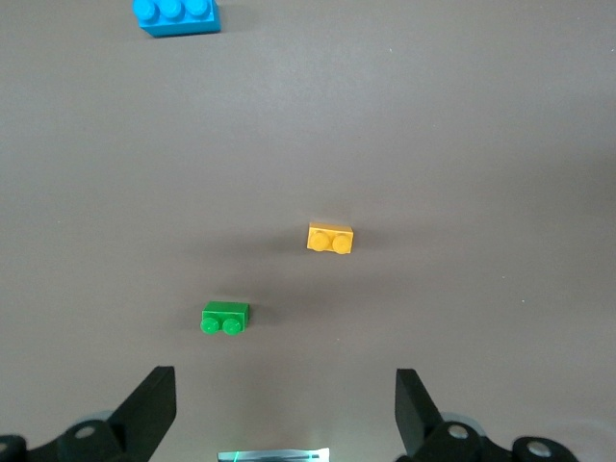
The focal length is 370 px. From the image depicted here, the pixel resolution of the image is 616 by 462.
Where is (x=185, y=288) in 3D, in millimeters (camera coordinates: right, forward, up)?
(-195, 577, -82)

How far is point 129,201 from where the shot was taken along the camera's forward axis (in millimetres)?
544

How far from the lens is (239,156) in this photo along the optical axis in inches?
20.94

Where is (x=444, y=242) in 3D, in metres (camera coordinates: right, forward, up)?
(0.202, 0.566, -0.010)

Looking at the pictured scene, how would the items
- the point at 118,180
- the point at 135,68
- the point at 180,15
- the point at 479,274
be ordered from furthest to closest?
1. the point at 479,274
2. the point at 118,180
3. the point at 135,68
4. the point at 180,15

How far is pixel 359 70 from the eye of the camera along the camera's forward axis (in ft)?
1.666

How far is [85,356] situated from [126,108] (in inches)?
15.72

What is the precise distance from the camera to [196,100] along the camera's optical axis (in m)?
0.514

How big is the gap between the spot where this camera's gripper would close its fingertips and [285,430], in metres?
0.550

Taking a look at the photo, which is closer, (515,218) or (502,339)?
(515,218)

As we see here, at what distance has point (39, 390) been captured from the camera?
0.613m

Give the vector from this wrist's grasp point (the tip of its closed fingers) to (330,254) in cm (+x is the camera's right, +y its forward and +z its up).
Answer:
(4.0, 40.3, 3.3)

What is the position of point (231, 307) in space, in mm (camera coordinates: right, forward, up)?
(-121, 566, -110)

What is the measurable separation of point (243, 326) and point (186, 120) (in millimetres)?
305

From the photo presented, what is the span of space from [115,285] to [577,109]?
2.391ft

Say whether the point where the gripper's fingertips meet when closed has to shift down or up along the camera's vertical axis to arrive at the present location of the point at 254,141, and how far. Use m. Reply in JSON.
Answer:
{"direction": "up", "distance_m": 0.194}

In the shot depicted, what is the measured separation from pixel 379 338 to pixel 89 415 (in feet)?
1.661

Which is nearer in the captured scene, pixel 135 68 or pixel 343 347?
pixel 135 68

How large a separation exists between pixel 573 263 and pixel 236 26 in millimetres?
607

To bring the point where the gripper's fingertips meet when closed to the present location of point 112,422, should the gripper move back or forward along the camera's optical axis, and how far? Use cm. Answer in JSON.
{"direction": "back", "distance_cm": 4.9}

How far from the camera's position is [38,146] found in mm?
524

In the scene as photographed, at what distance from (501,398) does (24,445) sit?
0.697 m

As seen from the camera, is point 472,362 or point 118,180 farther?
point 472,362

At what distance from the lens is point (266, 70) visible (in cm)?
50.6

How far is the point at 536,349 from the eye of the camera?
611mm

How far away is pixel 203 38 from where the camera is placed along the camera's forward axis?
0.496 meters

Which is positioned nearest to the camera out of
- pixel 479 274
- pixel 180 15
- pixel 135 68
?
pixel 180 15
